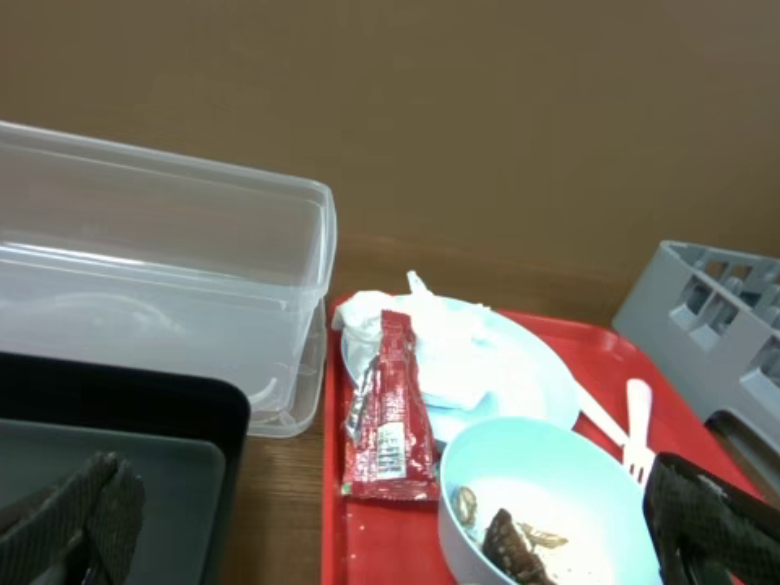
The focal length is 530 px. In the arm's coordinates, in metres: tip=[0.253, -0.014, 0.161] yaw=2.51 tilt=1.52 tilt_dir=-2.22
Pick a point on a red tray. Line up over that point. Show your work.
Red tray: at (381, 545)
Spot straight below the gripper: below the image
Error right in the image ≈ 0.035 m
Error up in the image ≈ 0.111 m
Image right, in the arm's axes = (cos(yaw), sin(yaw)) = (cos(2.51), sin(2.51)) = (-0.807, 0.590)
Image up, in the arm's axes = (-sin(yaw), cos(yaw)) = (-0.590, -0.807)
Move = error right * image right + error up * image up = 0.035 * (-0.807, 0.590) + 0.111 * (-0.590, -0.807) = (-0.094, -0.069) m
New position = tip + move = (0.253, -0.014) + (-0.094, -0.069) = (0.159, -0.083) m
Length of the move = sqrt((-0.094)^2 + (-0.069)^2) = 0.117 m
Lined up to begin with (within 0.02 m)? 0.117 >= 0.02, so no
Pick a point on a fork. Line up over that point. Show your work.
Fork: at (641, 403)
Spot straight below the gripper: below the image
Error right in the image ≈ 0.245 m
Error up in the image ≈ 0.263 m
Image right, in the arm's axes = (cos(yaw), sin(yaw)) = (cos(2.51), sin(2.51)) = (-0.807, 0.590)
Image up, in the arm's axes = (-sin(yaw), cos(yaw)) = (-0.590, -0.807)
Move = error right * image right + error up * image up = 0.245 * (-0.807, 0.590) + 0.263 * (-0.590, -0.807) = (-0.353, -0.068) m
New position = tip + move = (0.253, -0.014) + (-0.353, -0.068) = (-0.100, -0.082) m
Length of the move = sqrt((-0.353)^2 + (-0.068)^2) = 0.359 m
Lined up to begin with (within 0.02 m)? 0.359 >= 0.02, so no
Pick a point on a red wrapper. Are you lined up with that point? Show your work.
Red wrapper: at (390, 472)
Spot straight below the gripper: below the image
Error right in the image ≈ 0.035 m
Error up in the image ≈ 0.143 m
Image right, in the arm's axes = (cos(yaw), sin(yaw)) = (cos(2.51), sin(2.51)) = (-0.807, 0.590)
Image up, in the arm's axes = (-sin(yaw), cos(yaw)) = (-0.590, -0.807)
Move = error right * image right + error up * image up = 0.035 * (-0.807, 0.590) + 0.143 * (-0.590, -0.807) = (-0.113, -0.095) m
New position = tip + move = (0.253, -0.014) + (-0.113, -0.095) = (0.140, -0.109) m
Length of the move = sqrt((-0.113)^2 + (-0.095)^2) = 0.148 m
Lined up (within 0.02 m)? 0.148 >= 0.02, so no
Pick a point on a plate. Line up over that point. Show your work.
Plate: at (540, 398)
Spot straight below the gripper: below the image
Error right in the image ≈ 0.157 m
Error up in the image ≈ 0.253 m
Image right, in the arm's axes = (cos(yaw), sin(yaw)) = (cos(2.51), sin(2.51)) = (-0.807, 0.590)
Image up, in the arm's axes = (-sin(yaw), cos(yaw)) = (-0.590, -0.807)
Move = error right * image right + error up * image up = 0.157 * (-0.807, 0.590) + 0.253 * (-0.590, -0.807) = (-0.276, -0.112) m
New position = tip + move = (0.253, -0.014) + (-0.276, -0.112) = (-0.023, -0.126) m
Length of the move = sqrt((-0.276)^2 + (-0.112)^2) = 0.298 m
Lined up to begin with (within 0.02 m)? 0.298 >= 0.02, so no
